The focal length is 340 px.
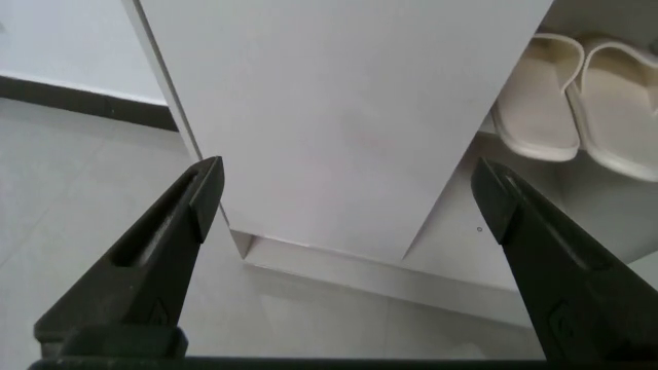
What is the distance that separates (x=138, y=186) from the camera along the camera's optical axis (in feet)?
2.276

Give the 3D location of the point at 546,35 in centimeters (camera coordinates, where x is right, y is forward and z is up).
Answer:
(22.4, 33.9, 15.3)

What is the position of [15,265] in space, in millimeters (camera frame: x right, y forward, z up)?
(-564, 604, -146)

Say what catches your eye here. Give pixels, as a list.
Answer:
- door panel (350, 103)

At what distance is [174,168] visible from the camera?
72.2cm

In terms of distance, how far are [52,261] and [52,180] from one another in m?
0.205

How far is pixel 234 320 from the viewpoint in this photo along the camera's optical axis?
53.9cm

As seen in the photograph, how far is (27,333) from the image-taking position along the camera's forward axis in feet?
1.752

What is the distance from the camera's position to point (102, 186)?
2.303 ft

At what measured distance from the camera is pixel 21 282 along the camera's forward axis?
1.921ft

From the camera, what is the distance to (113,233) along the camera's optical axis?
0.637 meters

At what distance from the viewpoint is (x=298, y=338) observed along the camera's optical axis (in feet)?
1.713

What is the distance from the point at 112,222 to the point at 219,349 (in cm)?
33.6

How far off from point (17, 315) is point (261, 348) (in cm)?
41.3
